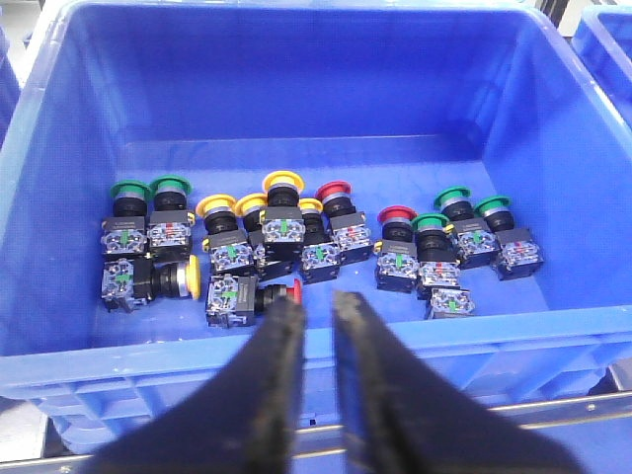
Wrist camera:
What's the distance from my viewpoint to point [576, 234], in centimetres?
around 40.7 cm
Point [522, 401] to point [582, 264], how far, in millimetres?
around 121 mm
